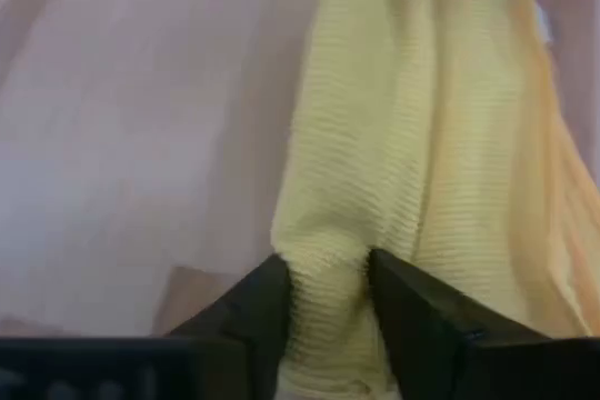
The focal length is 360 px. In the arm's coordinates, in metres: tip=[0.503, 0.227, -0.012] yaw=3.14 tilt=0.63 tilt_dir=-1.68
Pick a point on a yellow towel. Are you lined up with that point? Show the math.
Yellow towel: pixel (436, 173)
Where the gripper would land if lowered straight down: (329, 263)
Gap right in the image ≈ 0.035 m
Gap up in the image ≈ 0.028 m
Image right, in the arm's axes = (cos(yaw), sin(yaw)) = (cos(3.14), sin(3.14)) = (-1.000, 0.002)
Image up, in the arm's axes = (-sin(yaw), cos(yaw)) = (-0.002, -1.000)
Move = gap right × image right + gap up × image up = 0.035 × (-1.000, 0.002) + 0.028 × (-0.002, -1.000) = (-0.035, -0.028) m
Goal = tip + move = (0.503, 0.227) + (-0.035, -0.028) = (0.468, 0.199) m
Distance to move = √((-0.035)² + (-0.028)²) = 0.045 m
Lined up (within 0.02 m)? 0.045 ≥ 0.02, so no
